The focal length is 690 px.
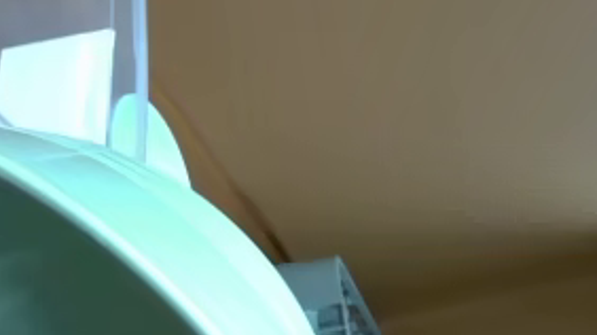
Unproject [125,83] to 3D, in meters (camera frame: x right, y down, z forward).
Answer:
(-0.080, -0.038, 0.335)

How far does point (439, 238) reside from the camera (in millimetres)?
987

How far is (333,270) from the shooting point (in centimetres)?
80.9

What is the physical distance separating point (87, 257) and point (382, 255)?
0.92 m

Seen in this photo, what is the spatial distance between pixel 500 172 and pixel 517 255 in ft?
0.85

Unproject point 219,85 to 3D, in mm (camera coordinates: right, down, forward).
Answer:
(-75, -77, 683)

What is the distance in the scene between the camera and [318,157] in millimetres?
797

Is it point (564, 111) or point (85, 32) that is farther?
point (564, 111)

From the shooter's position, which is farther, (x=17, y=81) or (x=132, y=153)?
(x=17, y=81)

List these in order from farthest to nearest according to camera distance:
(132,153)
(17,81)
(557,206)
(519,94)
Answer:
(557,206) → (519,94) → (17,81) → (132,153)

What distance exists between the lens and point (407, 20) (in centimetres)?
63.9

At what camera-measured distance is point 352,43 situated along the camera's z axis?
2.144ft

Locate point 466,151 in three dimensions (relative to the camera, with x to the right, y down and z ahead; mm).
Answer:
(203, -18, 821)

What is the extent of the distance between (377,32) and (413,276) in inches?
20.96

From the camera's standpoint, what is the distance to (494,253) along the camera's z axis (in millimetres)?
1053

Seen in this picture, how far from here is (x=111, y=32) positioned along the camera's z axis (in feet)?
1.16

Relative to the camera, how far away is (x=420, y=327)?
1.23 metres

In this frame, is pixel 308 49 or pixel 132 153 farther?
pixel 308 49

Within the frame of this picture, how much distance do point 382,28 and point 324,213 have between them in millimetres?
320

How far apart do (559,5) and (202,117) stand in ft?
1.20

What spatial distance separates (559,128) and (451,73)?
191mm

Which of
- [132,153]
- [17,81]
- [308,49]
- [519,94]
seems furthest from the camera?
[519,94]

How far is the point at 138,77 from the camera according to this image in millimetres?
337
